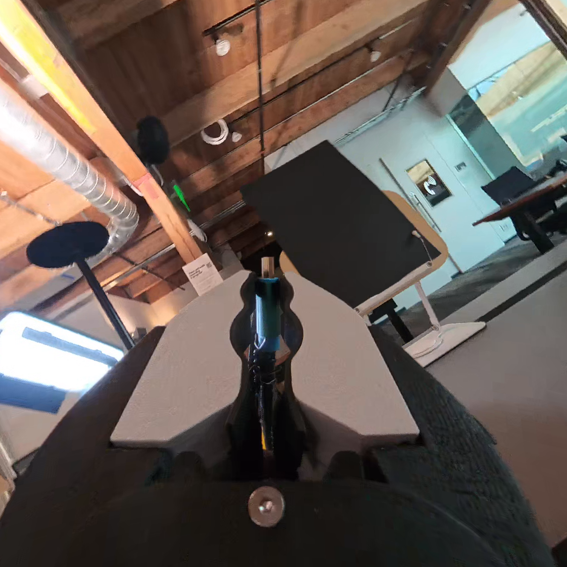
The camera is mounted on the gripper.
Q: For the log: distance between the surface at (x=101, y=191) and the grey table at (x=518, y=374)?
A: 115.1in
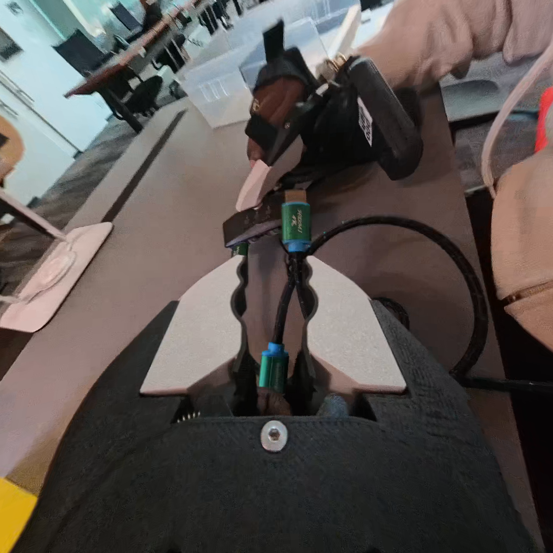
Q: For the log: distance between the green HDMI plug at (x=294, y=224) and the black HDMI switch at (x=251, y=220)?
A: 4.0in
